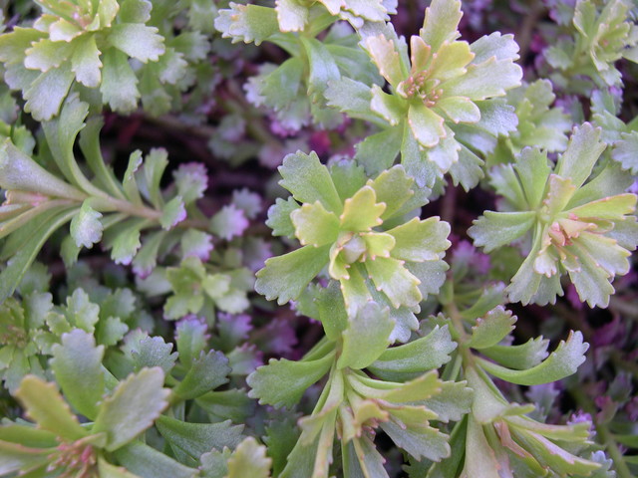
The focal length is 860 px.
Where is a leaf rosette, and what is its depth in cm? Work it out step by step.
Position in the image: (353, 236)
Endpoints: (269, 212), (447, 266)
Size in the image = √((447 - 269)² + (266 - 212)²) = 186 px
Real size ≈ 3.9 cm
Depth = focal length × real size / size in the image = 860 × 3.9 / 186 = 18.0 cm
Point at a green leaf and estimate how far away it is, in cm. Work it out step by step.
Position in the image: (547, 366)
Endpoints: (492, 374), (588, 348)
Size in the image = √((588 - 492)² + (374 - 348)²) = 99 px
Real size ≈ 2.1 cm
Depth = focal length × real size / size in the image = 860 × 2.1 / 99 = 18.2 cm
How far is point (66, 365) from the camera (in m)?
0.166
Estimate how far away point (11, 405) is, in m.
0.212
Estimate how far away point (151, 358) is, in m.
0.185
